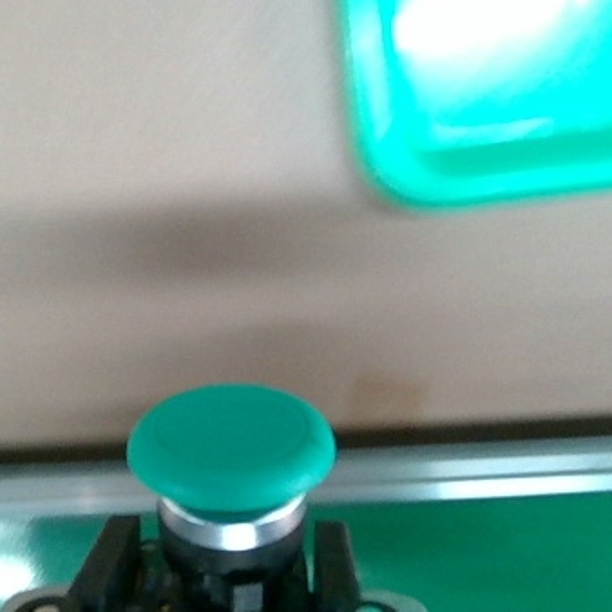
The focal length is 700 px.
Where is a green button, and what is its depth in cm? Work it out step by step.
Pixel: (245, 449)
Edge pixels: (127, 449), (334, 449)
Size in pixels = 334 - 127 = 207 px
Physical size ≈ 4.0 cm
Depth = focal length × physical size / size in pixels = 700 × 4.0 / 207 = 13.5 cm
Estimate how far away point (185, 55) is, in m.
0.25
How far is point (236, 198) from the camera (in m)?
0.26
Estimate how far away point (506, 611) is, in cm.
25.4
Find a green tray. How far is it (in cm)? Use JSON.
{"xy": [567, 31], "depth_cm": 23.7}
